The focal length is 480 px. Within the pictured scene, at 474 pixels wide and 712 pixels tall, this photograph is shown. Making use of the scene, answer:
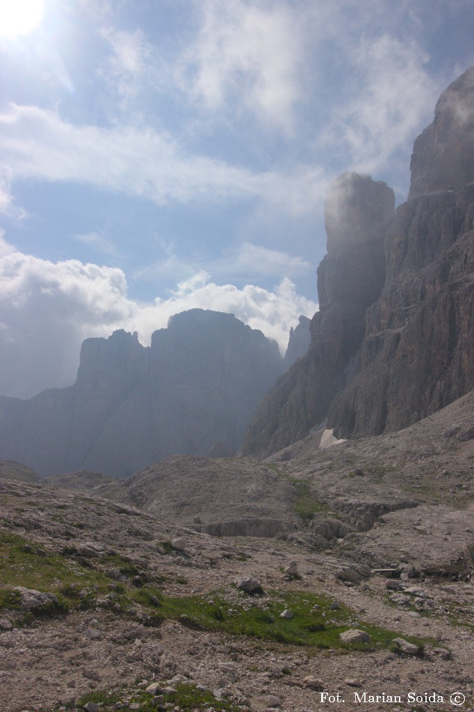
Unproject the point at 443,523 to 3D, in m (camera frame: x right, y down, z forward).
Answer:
(21.17, 17.19, 49.53)

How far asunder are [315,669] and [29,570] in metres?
12.0

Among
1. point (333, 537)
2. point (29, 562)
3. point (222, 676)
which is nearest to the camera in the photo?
point (222, 676)

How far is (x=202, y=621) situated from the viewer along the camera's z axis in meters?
19.2

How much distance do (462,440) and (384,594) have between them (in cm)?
4977

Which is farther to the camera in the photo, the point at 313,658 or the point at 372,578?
the point at 372,578

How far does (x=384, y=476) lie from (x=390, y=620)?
49098mm

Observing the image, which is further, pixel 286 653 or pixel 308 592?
pixel 308 592

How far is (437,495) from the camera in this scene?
60.6 metres

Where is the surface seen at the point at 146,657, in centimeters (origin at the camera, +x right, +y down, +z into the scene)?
(-281, 941, 1511)

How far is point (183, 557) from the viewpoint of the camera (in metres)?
29.6

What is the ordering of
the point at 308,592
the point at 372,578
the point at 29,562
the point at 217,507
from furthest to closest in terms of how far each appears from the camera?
the point at 217,507
the point at 372,578
the point at 308,592
the point at 29,562

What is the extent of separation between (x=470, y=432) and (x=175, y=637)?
6799 centimetres

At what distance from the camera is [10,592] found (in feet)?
54.6

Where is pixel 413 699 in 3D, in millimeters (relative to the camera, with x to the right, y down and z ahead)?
(5632, 10964, 15461)

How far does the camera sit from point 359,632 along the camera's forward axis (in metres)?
20.0

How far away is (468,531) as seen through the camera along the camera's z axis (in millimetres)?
46250

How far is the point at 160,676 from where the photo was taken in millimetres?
14062

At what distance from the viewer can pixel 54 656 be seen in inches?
558

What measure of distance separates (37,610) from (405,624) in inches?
706

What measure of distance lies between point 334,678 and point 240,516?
141 ft

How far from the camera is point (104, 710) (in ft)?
38.8

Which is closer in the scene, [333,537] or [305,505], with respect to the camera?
[333,537]
